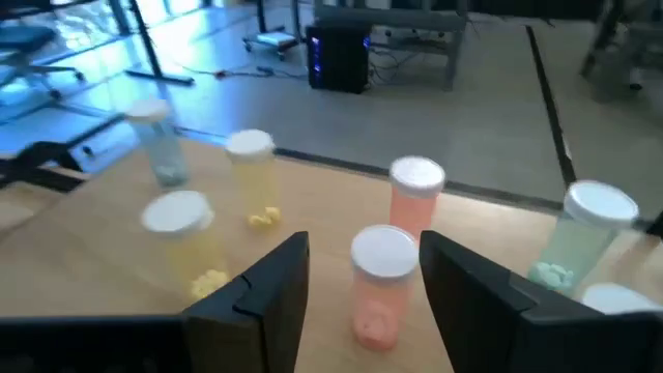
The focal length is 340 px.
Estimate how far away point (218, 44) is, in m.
3.680
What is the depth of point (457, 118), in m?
2.346
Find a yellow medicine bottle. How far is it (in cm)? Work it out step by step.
Position in the image: (178, 216)
Edge pixels: (166, 256), (214, 227)
Span in the image = sqrt((214 - 166)**2 + (256 - 227)**2) = 56 px
Real span ~ 2.5 cm
Depth = focal length * real span / span in the image = 340 * 2.5 / 56 = 15.2 cm
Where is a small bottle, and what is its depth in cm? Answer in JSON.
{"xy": [385, 253], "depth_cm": 12.8}
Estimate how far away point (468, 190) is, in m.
1.739
